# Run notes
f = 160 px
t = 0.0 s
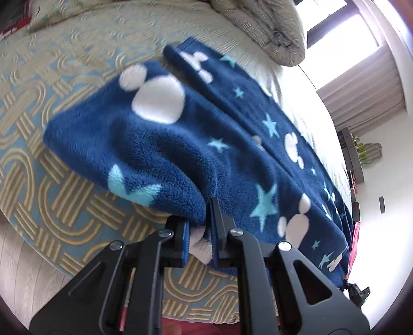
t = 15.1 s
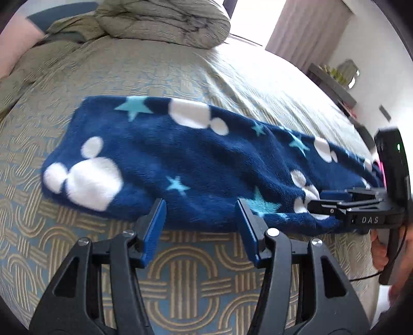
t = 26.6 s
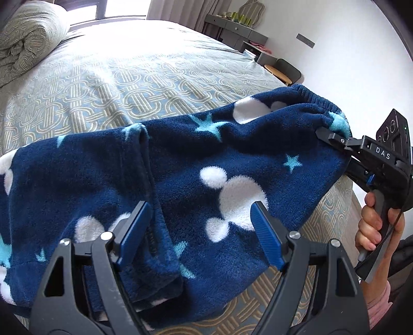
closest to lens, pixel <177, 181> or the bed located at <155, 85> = pixel <177, 181>
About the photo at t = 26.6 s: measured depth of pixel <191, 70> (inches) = 15.7
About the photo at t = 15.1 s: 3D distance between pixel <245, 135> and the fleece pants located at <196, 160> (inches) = 3.6
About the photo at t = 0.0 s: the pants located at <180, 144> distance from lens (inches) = 5.0
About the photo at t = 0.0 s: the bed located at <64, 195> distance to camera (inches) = 3.7
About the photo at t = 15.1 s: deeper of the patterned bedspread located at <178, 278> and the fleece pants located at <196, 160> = fleece pants
